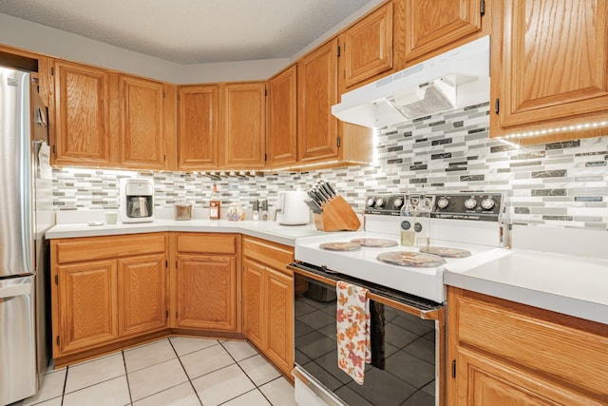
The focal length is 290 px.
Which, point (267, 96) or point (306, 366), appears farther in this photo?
point (267, 96)

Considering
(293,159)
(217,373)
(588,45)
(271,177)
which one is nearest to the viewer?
(588,45)

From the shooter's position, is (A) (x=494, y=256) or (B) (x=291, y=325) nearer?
(A) (x=494, y=256)

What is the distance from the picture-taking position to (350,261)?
1.20 meters

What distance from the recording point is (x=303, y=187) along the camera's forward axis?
8.50ft

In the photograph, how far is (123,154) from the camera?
7.88ft

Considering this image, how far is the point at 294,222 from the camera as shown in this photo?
2209 millimetres

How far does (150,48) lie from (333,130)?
2004 mm

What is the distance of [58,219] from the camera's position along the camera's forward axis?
2.32 meters

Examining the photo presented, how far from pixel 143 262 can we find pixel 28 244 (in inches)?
27.1

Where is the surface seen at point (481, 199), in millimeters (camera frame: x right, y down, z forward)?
(846, -18, 1376)

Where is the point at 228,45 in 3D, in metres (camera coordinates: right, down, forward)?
(-0.69, -1.43, 2.62)

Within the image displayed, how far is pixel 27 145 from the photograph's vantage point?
159cm

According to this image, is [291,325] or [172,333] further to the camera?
[172,333]

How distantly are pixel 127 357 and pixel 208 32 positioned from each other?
2.57 meters

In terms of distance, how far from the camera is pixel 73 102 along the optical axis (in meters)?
2.19

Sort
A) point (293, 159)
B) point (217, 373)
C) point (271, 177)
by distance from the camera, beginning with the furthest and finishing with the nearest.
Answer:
point (271, 177)
point (293, 159)
point (217, 373)

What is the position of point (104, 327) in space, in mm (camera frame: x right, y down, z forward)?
(-1392, 866, 2006)

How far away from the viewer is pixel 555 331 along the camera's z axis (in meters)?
0.72

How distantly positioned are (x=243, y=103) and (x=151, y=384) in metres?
2.18

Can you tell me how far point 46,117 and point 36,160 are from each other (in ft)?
1.85

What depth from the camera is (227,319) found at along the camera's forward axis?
221 centimetres

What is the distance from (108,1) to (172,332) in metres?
2.49
